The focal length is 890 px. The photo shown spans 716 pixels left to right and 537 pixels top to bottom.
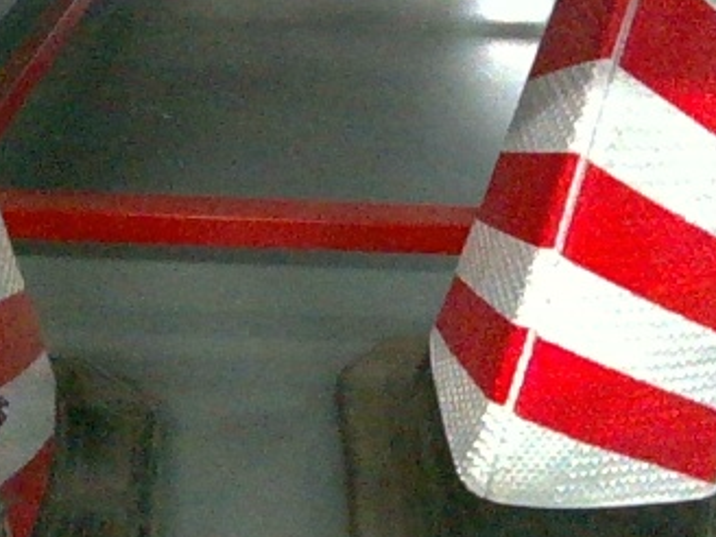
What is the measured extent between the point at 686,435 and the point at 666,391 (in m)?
0.045

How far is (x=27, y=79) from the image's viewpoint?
119.9cm

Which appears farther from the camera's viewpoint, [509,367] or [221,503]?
[221,503]

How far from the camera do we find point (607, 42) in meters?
0.529

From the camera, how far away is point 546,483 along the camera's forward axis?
0.675m

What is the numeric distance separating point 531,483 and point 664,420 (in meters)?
0.106

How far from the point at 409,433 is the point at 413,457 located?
3.2 cm

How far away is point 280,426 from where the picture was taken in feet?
2.814

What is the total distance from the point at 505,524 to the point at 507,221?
0.235m

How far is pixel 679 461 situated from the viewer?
0.678 m

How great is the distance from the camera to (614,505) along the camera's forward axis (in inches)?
27.32

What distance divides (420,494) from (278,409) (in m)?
0.180

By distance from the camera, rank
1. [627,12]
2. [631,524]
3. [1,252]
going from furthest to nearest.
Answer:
[631,524]
[1,252]
[627,12]

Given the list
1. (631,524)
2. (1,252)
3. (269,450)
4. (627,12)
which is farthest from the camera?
(269,450)

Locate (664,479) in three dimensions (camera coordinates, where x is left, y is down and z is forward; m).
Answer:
(-0.228, 0.157, 0.685)

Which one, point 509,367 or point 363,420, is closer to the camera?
point 509,367

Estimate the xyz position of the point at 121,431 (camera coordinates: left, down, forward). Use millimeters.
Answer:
(206, 141, 766)

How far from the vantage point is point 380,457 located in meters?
0.806

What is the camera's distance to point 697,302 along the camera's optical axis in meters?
0.612

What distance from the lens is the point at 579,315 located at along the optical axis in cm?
60.8

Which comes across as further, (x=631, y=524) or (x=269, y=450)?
(x=269, y=450)

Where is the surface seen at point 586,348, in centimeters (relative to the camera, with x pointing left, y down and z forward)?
(-15.5, 5.4, 62.1)

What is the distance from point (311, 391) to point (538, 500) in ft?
0.947
